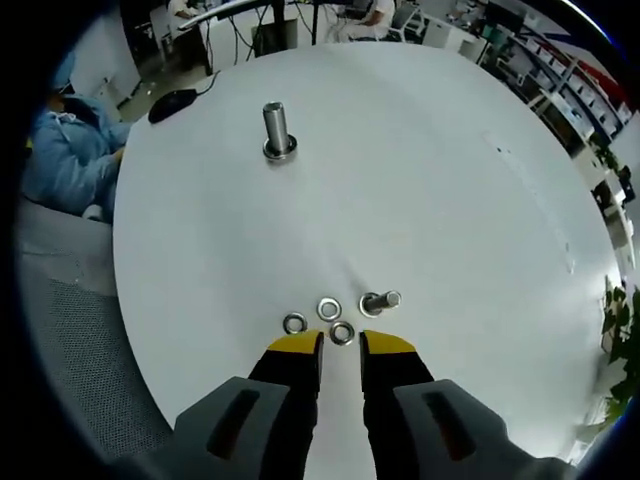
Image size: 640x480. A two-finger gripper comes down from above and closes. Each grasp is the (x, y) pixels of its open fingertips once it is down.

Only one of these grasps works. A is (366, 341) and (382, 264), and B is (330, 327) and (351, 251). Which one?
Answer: A

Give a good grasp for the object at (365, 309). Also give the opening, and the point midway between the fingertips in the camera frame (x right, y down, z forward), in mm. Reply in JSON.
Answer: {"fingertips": [[373, 280], [385, 324]], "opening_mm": 32, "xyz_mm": [30, 42, 135]}

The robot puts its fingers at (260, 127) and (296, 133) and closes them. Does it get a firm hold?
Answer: Yes

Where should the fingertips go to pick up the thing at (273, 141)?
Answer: [[244, 138], [310, 125]]

